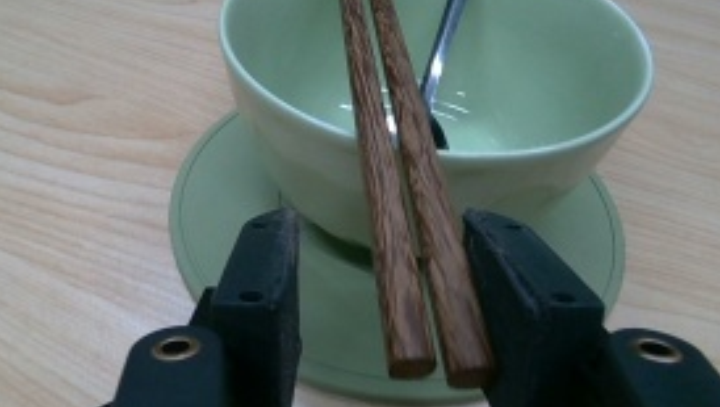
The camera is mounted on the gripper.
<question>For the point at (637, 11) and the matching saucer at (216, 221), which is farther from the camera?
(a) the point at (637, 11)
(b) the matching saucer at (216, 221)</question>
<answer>a</answer>
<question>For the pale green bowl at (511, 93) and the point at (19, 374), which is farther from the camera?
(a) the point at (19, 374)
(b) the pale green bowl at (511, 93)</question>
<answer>b</answer>
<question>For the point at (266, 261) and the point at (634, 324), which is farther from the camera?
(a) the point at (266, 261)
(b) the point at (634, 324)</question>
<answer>b</answer>
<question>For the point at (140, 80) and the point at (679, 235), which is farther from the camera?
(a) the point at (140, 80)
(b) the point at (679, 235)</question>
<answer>a</answer>
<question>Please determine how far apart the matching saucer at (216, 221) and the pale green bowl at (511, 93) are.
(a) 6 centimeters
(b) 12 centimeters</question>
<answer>b</answer>
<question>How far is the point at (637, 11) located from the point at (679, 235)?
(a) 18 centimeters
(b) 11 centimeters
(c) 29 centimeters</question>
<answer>a</answer>
